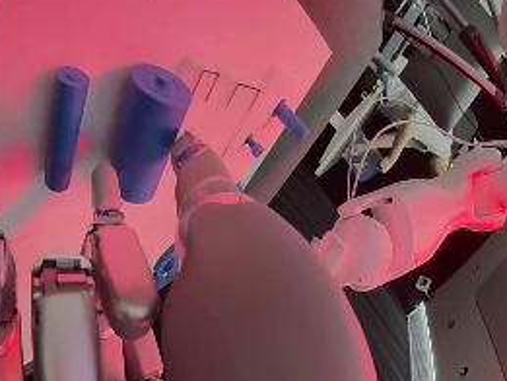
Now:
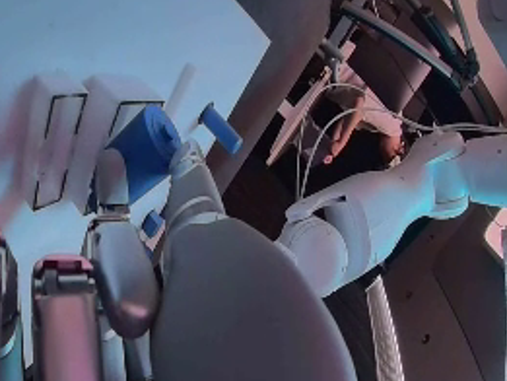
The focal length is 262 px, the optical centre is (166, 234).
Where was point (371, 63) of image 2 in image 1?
[423, 80]
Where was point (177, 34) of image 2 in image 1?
[269, 41]
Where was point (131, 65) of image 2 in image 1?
[239, 59]
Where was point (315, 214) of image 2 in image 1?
[364, 213]
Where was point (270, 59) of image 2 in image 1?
[330, 68]
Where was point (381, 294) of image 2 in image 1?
[423, 322]
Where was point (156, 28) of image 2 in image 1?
[257, 35]
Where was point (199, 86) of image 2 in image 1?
[278, 83]
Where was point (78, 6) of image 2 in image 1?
[220, 13]
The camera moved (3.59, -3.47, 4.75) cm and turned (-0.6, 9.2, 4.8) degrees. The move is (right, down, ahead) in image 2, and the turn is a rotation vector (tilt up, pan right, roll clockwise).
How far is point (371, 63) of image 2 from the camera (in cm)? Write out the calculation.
In image 1: (423, 80)
Lens distortion: too large to triangulate
Depth by eye ≈ 99.1 cm
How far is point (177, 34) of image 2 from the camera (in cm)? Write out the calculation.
In image 1: (269, 41)
Lens distortion: too large to triangulate
Depth by eye ≈ 14.3 cm
